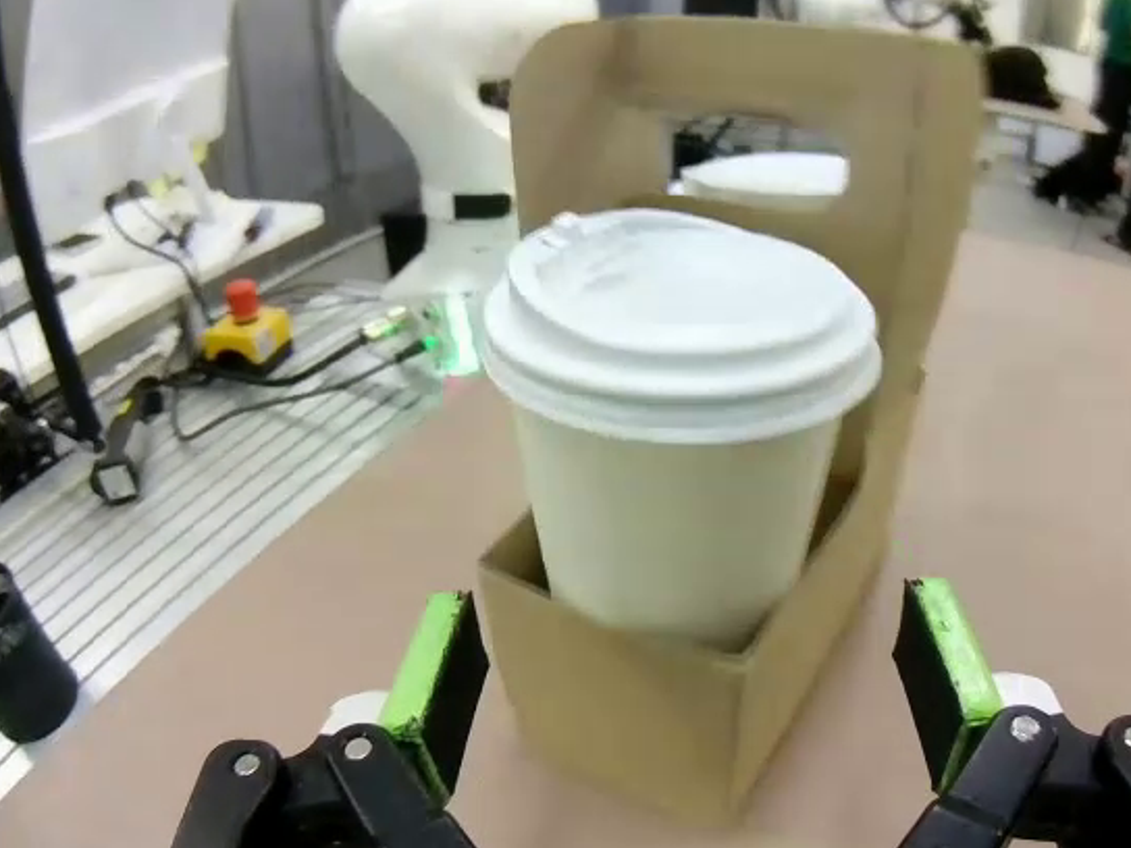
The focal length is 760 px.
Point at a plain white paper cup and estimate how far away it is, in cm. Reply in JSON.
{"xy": [680, 358], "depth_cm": 13.7}
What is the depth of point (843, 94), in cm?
17.5
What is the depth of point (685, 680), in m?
0.186
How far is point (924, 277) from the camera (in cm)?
19.3
